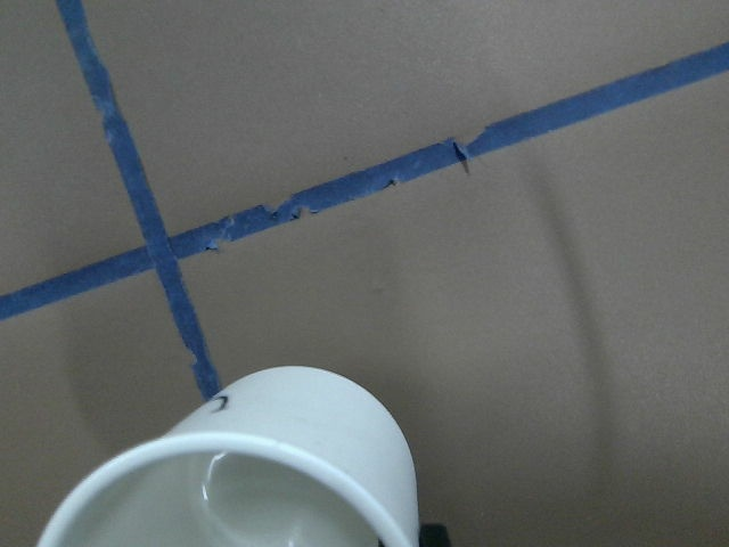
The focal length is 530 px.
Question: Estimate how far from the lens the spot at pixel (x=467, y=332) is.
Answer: Roughly 0.206 metres from the viewpoint.

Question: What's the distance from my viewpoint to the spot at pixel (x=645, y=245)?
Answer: I'd estimate 0.198 metres.

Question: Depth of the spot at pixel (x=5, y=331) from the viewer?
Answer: About 0.222 metres.

